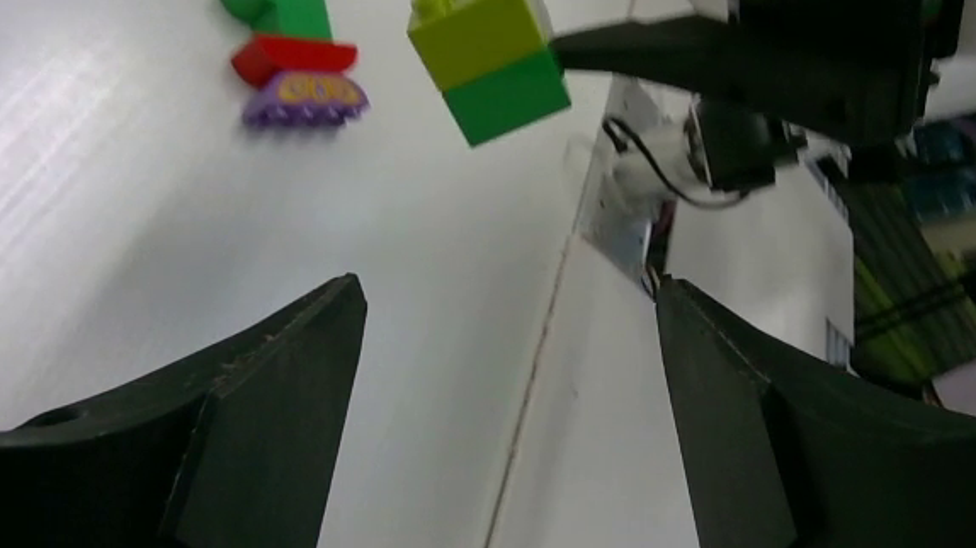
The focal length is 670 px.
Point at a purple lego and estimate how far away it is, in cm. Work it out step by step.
Location: (298, 97)
Edge pixels: (252, 99), (366, 99)
Apparent size = 366 - 252 = 114 px
Actual size ~ 6.2 cm
Distance = focal length * actual size / apparent size = 670 * 6.2 / 114 = 36.4 cm
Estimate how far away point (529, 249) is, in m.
0.51
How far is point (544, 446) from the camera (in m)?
0.47
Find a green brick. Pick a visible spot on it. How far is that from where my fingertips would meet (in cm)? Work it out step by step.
Where the fingertips would meet: at (506, 291), depth ~ 14.9 cm
Green brick: at (521, 92), depth ~ 18.4 cm
Ahead = object depth - fingertip depth = 18.4 - 14.9 = 3.5 cm
Right of the fingertips ~ 0.2 cm
Down from the fingertips ~ -5.0 cm
Total distance = sqrt(ahead**2 + right**2 + down**2) = sqrt(3.5**2 + 0.2**2 + (-5.0)**2) = 6.1 cm
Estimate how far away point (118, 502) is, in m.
0.06
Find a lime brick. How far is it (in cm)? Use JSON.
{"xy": [480, 19], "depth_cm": 17.1}
